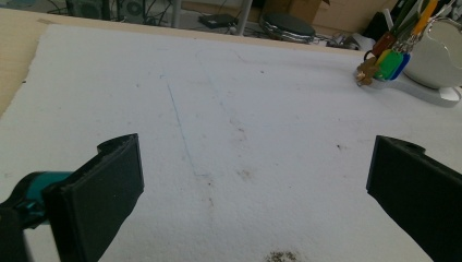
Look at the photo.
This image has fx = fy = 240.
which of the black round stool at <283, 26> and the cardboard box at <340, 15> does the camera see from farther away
The cardboard box, it's more distant.
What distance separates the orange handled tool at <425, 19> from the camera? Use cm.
Maybe 34.6 cm.
